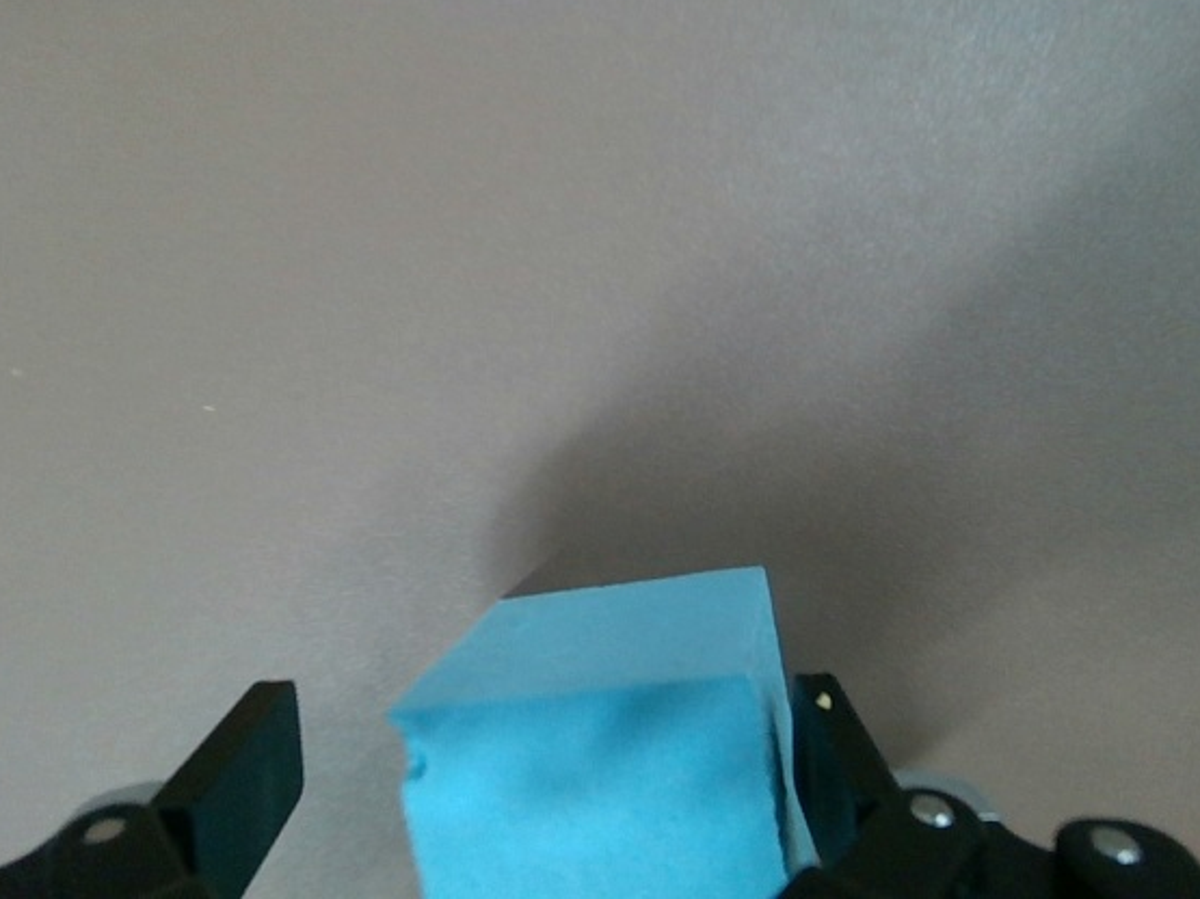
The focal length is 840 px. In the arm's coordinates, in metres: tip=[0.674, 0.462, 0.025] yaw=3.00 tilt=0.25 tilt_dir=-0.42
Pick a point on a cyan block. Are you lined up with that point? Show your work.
Cyan block: pixel (608, 748)
Spot straight below the gripper: (548, 688)
Offset right in the image ≈ 0.019 m
Offset up in the image ≈ 0.006 m (as if seen from straight overhead; perspective puts the point's pixel below the landing spot)
Image right, in the arm's axes = (cos(yaw), sin(yaw)) = (cos(3.00), sin(3.00)) = (-0.990, 0.141)
Image up, in the arm's axes = (-sin(yaw), cos(yaw)) = (-0.141, -0.990)
Move = offset right · image right + offset up · image up = 0.019 · (-0.990, 0.141) + 0.006 · (-0.141, -0.990) = (-0.020, -0.003) m
New position = tip + move = (0.674, 0.462) + (-0.020, -0.003) = (0.654, 0.459) m
Length of the move = √((-0.020)² + (-0.003)²) = 0.02022 m
Lined up (within 0.02 m)? 0.02022 ≥ 0.02, so no
